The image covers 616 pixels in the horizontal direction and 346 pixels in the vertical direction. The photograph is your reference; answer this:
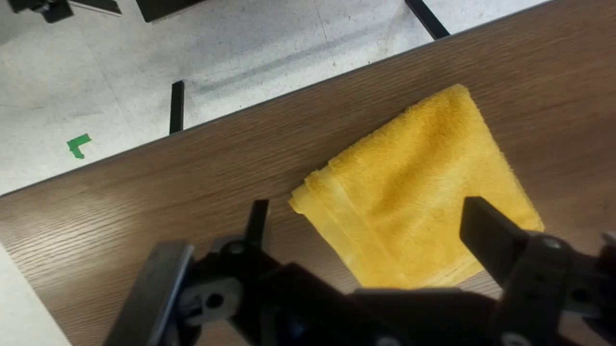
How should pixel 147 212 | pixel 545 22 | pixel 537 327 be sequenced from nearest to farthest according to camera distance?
pixel 537 327
pixel 545 22
pixel 147 212

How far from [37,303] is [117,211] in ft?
4.01

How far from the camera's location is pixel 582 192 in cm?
33.0

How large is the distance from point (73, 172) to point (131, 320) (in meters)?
0.30

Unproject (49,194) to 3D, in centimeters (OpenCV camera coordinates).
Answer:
(-23.9, 1.9, 32.7)

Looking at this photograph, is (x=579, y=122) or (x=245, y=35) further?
(x=245, y=35)

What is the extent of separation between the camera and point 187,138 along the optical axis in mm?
315

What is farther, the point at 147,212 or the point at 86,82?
the point at 86,82

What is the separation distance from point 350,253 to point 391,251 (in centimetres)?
3.9

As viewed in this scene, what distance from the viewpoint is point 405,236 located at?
33.5cm

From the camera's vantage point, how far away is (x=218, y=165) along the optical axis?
1.057 feet

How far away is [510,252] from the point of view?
119 mm

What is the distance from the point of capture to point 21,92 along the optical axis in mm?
998

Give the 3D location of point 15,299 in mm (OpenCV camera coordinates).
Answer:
(-999, 429, 1205)

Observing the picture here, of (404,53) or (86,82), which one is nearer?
(404,53)

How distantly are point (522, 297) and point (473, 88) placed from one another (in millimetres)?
261

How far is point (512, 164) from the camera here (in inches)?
12.75

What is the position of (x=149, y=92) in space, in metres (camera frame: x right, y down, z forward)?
(-0.450, -0.234, 1.002)

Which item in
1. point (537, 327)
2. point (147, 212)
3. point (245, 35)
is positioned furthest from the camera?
point (245, 35)

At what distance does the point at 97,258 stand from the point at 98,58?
82.9cm

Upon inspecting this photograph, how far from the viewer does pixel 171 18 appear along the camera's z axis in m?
0.94

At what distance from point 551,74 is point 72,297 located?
497mm

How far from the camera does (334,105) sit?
30.7 cm
